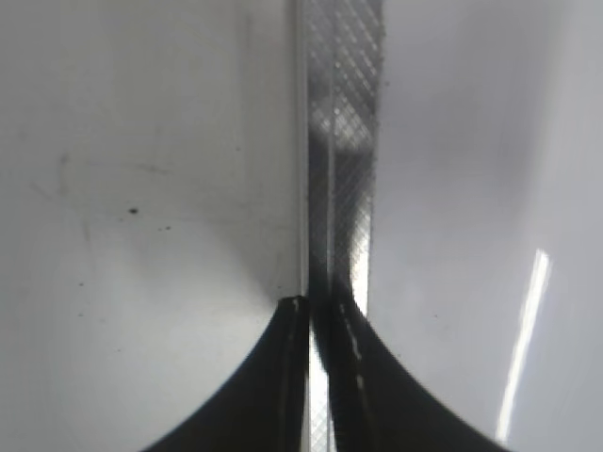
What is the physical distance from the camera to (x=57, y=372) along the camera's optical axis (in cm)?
12.5

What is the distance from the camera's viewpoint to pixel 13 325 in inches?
4.70

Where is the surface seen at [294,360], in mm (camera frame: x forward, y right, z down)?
(87, -1, 28)

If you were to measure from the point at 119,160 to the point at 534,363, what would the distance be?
0.439 feet

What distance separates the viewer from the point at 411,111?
0.111 metres

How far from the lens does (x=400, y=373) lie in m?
0.083

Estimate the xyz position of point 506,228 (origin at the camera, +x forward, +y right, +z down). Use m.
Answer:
(0.126, 0.055, 0.005)

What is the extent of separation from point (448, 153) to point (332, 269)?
0.136 ft

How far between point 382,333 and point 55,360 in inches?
3.51

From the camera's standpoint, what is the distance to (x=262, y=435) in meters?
0.064

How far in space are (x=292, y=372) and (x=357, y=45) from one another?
0.229 ft

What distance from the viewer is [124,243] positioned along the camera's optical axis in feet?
0.376

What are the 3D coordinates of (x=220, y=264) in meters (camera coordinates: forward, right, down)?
(0.120, -0.021, 0.014)

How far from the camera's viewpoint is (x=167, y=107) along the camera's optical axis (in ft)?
0.343

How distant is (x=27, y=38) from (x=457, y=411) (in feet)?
0.505

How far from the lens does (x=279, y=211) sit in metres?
0.119

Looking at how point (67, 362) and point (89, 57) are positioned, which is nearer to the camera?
point (89, 57)

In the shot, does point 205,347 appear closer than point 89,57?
No

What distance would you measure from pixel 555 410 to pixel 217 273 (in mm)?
121

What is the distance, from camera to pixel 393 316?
13.1 cm

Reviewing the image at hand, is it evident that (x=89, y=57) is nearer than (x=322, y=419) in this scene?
Yes
